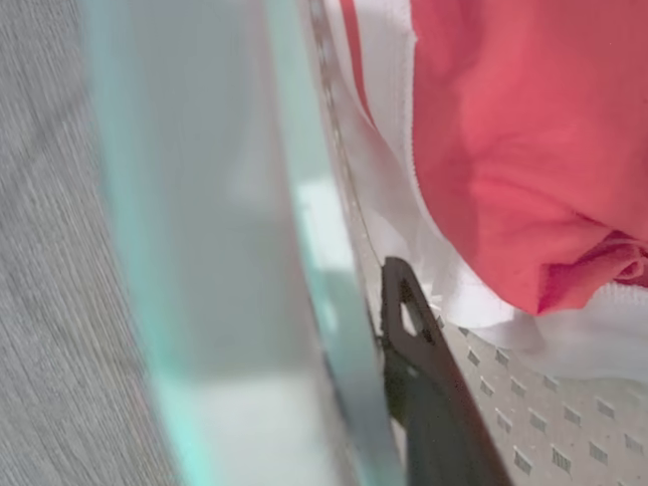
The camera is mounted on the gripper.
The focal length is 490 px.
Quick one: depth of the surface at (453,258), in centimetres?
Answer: 15.6 cm
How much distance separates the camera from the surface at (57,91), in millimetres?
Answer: 271 mm
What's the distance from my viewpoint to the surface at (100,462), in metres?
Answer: 0.336 m
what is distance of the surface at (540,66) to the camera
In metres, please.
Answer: 0.129 m
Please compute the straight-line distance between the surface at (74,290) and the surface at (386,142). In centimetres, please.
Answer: 24.7 cm
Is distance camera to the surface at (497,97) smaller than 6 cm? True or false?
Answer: False
